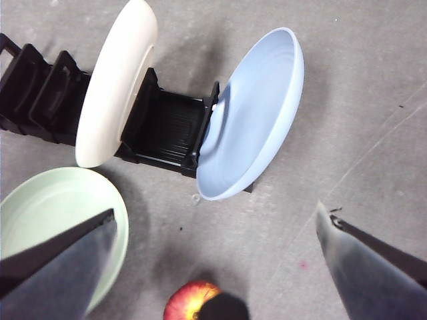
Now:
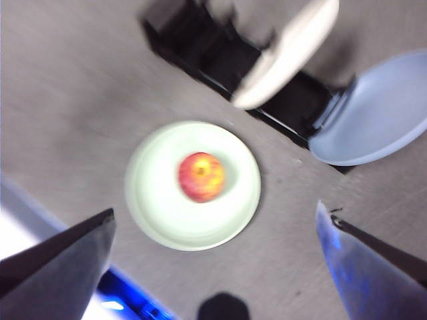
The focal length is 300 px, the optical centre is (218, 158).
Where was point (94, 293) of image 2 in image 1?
on the gripper
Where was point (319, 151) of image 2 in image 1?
[207, 179]
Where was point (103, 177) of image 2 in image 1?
out of view
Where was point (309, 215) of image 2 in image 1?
[225, 256]
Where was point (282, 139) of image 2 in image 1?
[171, 176]
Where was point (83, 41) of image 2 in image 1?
out of view
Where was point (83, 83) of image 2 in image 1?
out of view
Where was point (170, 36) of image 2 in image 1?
[1, 105]
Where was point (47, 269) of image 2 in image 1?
on the gripper
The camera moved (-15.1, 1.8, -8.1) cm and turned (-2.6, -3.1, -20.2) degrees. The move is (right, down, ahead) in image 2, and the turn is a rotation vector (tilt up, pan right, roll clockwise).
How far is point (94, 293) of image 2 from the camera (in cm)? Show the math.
In image 1: it moves with the camera, so can't triangulate
Depth ~ 8.2 cm
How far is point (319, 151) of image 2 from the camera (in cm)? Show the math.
In image 1: (207, 179)
Lens distortion: small
Corrected for the turn = (207, 179) rotated by (2.6, 3.1, 20.2) degrees = (219, 163)
Disparity in x = 219 - 319 = -100 px
Pixels from centre = 219 - 218 = 1 px
Depth = (focal length * move right - pixels from centre * move ahead) / disparity = (300 * (-15.1) - 1 * (-8.1)) / (-100) = (-4530 - (-8.1)) / (-100) = -4521.9 / (-100) = 45.2 cm
